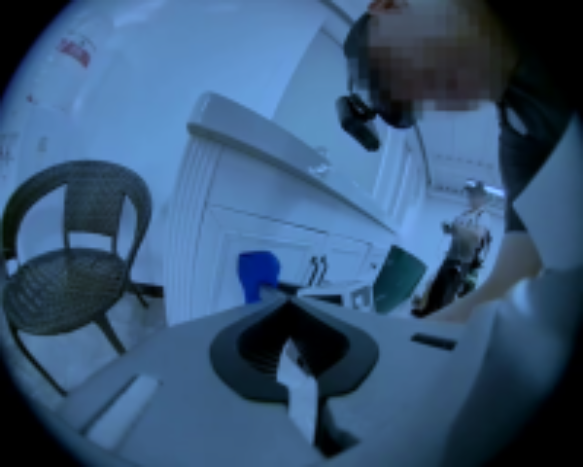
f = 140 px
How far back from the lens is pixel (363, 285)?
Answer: 0.159 m
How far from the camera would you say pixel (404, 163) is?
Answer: 2.023 m
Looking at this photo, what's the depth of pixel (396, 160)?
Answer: 1.465 m
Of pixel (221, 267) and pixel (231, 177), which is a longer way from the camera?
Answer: pixel (221, 267)
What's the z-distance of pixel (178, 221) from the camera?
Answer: 0.169 m
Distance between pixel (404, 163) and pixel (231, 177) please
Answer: 3.157 m
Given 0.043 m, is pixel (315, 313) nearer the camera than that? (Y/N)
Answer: N
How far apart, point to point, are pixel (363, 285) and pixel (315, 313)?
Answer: 0.114 m
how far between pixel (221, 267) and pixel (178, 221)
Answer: 0.110 m
